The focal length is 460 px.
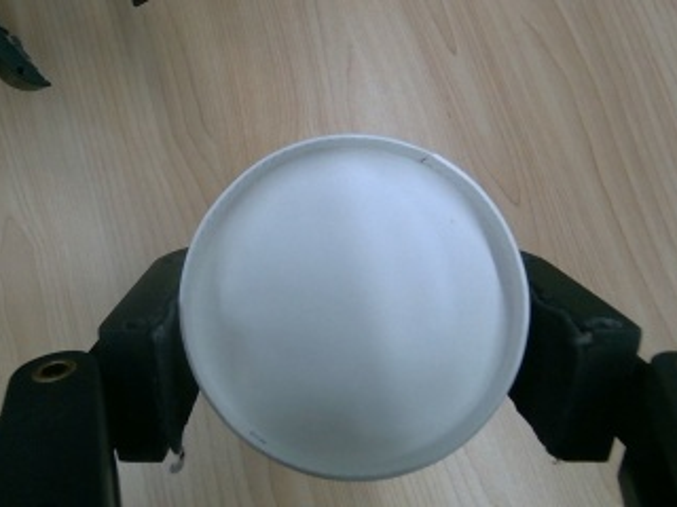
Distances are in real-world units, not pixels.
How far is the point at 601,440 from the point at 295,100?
0.789 ft

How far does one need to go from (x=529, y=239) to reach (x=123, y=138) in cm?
24.2

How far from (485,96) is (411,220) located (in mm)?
225

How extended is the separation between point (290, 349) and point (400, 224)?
29 mm

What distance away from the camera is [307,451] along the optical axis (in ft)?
0.245

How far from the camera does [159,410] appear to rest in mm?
70

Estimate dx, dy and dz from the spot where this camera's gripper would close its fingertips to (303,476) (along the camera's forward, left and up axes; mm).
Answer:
(129, 20, -112)

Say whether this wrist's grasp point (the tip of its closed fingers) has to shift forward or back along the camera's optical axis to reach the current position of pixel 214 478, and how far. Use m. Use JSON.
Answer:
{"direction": "forward", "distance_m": 0.127}

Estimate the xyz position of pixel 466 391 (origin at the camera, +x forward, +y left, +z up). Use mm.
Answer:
(77, -21, -23)

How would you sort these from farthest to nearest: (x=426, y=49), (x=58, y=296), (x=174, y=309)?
(x=426, y=49) → (x=58, y=296) → (x=174, y=309)

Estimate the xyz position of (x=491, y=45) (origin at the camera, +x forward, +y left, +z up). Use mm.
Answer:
(279, -91, 124)

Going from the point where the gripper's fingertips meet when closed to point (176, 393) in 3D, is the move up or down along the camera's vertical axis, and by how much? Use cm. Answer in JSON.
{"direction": "down", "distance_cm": 1.7}

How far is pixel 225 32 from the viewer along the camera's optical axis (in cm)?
27.8

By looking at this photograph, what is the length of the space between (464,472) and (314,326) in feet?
0.673

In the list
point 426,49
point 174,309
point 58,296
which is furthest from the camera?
point 426,49

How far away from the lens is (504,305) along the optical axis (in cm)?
8.0

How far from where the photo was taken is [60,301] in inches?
9.93

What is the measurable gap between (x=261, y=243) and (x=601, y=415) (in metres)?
0.061

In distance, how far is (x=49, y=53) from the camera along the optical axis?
0.900ft

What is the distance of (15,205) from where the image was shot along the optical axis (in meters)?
0.260

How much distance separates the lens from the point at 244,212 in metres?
0.080

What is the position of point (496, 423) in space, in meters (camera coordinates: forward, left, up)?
(0.247, -0.082, -0.090)

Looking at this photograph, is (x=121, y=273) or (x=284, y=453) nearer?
(x=284, y=453)

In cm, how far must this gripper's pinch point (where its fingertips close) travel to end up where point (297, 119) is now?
18.2

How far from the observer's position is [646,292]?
25.9cm

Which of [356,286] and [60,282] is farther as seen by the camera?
[60,282]

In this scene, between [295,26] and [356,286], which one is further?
[295,26]
